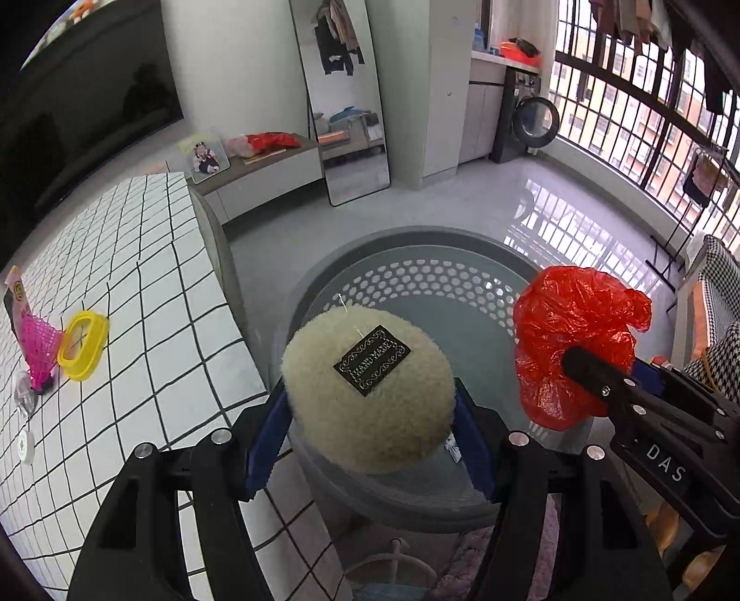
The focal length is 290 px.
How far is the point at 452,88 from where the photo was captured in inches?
45.23

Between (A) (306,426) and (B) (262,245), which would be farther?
(B) (262,245)

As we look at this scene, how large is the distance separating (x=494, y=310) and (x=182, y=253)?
0.335 metres

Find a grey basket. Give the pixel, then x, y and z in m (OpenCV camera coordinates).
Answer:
(416, 259), at (0.049, -0.052, 0.293)

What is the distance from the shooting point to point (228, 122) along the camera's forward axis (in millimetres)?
1030

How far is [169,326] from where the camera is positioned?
0.177 metres

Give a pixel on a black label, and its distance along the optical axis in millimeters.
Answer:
[373, 359], 100 millimeters

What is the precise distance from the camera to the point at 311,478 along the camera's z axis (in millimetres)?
149

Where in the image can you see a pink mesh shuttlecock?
(40, 347)

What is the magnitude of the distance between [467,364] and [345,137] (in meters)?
1.391

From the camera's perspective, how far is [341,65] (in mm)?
1007

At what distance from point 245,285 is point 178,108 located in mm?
904

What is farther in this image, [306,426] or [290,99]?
[290,99]

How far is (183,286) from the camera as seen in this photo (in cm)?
20.1

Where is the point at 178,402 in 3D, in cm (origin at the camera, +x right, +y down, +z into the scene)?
(-12.1, 5.9, 14.2)

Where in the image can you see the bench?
(139,278)

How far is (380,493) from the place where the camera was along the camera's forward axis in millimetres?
146

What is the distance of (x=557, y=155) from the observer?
1926mm

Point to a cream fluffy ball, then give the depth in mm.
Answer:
(368, 393), 94 mm

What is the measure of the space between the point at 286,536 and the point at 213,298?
0.559ft

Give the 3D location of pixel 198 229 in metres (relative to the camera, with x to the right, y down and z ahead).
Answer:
(-0.176, -0.082, 0.244)

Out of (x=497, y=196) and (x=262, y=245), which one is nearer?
(x=262, y=245)
